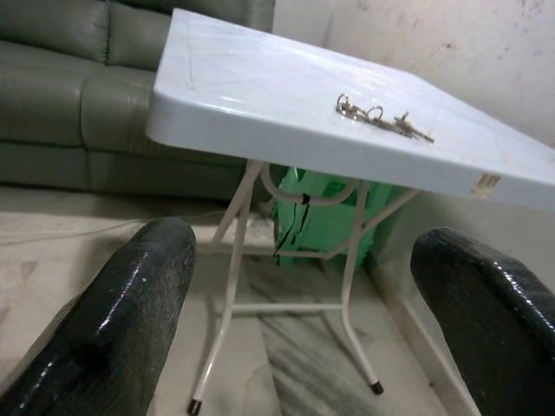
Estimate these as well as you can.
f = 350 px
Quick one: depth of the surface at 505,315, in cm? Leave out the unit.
6.6

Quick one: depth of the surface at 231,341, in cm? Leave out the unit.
95.4

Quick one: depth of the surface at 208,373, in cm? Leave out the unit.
82.7

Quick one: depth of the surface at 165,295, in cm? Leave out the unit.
7.6

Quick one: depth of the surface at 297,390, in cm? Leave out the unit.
90.5

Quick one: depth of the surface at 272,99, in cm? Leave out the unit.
42.4

